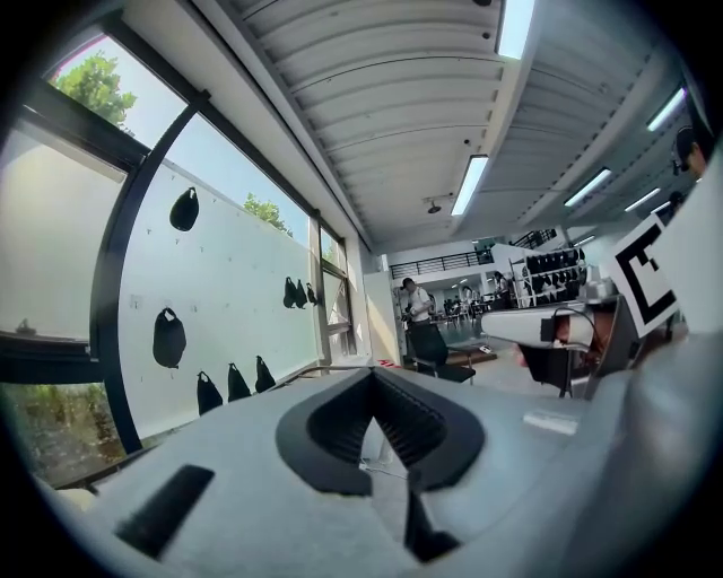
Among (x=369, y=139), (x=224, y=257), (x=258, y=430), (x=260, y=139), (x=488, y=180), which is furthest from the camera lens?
(x=488, y=180)

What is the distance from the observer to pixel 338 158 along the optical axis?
159.5 centimetres

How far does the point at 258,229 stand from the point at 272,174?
0.59 m

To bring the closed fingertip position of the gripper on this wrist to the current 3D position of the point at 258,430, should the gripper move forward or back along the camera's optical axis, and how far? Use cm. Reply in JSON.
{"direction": "back", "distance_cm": 6.4}

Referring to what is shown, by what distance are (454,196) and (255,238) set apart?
9.115 feet

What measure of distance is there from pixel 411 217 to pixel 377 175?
1.24m

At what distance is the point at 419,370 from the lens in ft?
5.64

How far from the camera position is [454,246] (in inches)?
164.50

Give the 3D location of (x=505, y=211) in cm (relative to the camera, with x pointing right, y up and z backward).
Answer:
(283.8, 150.8, -276.5)

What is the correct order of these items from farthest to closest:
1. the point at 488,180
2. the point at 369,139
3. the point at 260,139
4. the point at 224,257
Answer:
the point at 488,180 > the point at 369,139 > the point at 260,139 > the point at 224,257

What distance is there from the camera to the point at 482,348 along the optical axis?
282.5cm

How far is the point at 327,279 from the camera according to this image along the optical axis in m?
2.18

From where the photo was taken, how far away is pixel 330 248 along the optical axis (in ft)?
8.25

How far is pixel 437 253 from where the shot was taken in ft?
14.12

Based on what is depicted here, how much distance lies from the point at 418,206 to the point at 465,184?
1015 millimetres

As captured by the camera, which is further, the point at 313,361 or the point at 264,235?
the point at 313,361

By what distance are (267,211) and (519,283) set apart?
4551mm

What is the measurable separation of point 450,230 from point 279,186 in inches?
132.00

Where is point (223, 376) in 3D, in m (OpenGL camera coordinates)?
(-0.761, -0.486, -0.685)

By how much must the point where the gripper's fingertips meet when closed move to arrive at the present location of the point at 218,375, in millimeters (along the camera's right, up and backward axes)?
(-779, -418, -554)

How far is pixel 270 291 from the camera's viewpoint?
1189 millimetres

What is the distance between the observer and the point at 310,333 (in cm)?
161.5

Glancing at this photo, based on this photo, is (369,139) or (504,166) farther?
(504,166)

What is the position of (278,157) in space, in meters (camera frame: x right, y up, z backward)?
(-0.748, 1.088, -1.156)

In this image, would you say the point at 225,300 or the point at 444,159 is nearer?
the point at 225,300

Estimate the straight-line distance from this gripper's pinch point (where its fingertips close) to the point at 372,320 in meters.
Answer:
2.48

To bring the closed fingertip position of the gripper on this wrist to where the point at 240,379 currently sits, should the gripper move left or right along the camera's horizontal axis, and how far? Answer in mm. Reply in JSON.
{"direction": "left", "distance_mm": 720}
